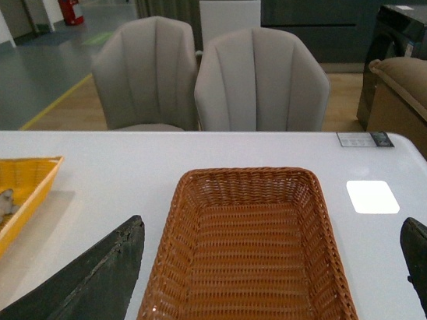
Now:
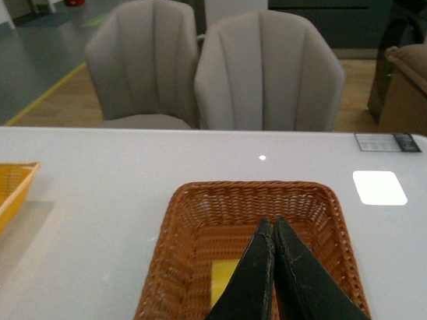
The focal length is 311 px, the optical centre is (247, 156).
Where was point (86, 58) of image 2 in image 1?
[93, 73]
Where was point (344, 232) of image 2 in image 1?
[322, 204]
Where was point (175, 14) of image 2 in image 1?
[175, 32]
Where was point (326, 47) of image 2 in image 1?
[312, 59]
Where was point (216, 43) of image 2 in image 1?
[213, 57]
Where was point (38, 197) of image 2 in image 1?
[61, 187]
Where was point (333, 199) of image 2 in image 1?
[314, 180]
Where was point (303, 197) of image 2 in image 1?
[290, 180]
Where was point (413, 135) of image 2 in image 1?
[388, 133]
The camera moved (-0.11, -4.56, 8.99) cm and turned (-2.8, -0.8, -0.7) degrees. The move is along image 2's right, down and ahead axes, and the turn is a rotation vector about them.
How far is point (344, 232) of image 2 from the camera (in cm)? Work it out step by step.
Same point in image 1: (322, 204)
Lens distortion: small
Corrected for the turn = (322, 204) rotated by (2.8, 0.8, 0.7) degrees = (326, 190)
Disparity in y = 190 - 232 = -42 px
Pixels from centre = 190 - 156 = 34 px
Depth = (focal length * move down - pixels from centre * move ahead) / disparity = (311 * (-4.56) - 34 * 8.99) / (-42) = (-1418.16 - 305.66) / (-42) = -1723.82 / (-42) = 41.0 cm
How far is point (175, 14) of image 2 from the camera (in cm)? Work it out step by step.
Same point in image 1: (175, 32)
Lens distortion: small
Corrected for the turn = (175, 32) rotated by (2.8, 0.8, 0.7) degrees = (180, 14)
Disparity in x = 180 - 175 = 5 px, too small to triangulate
Estimated depth ≈ 108.5 cm
